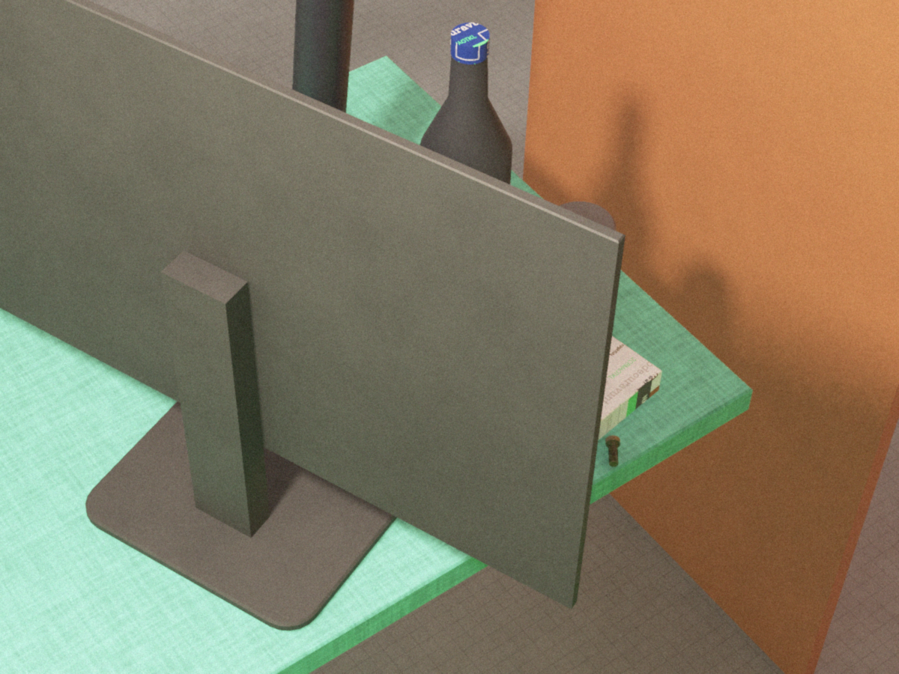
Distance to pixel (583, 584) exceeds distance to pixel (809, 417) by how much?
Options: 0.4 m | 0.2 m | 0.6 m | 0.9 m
0.4 m
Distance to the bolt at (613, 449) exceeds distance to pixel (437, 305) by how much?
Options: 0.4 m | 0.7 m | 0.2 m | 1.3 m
0.4 m
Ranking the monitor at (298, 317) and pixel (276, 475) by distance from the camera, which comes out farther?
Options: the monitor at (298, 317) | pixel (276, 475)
pixel (276, 475)
